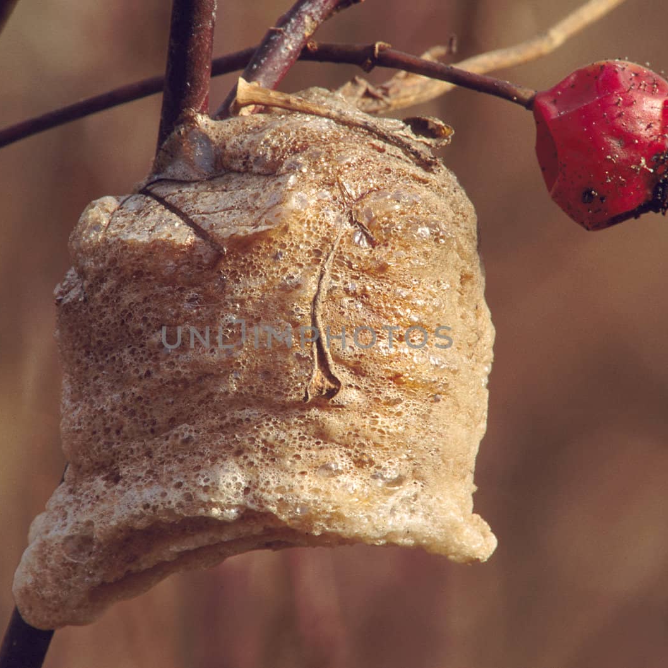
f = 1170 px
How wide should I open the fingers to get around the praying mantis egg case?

About 1.0 inches

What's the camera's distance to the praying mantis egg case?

About 2.2 inches

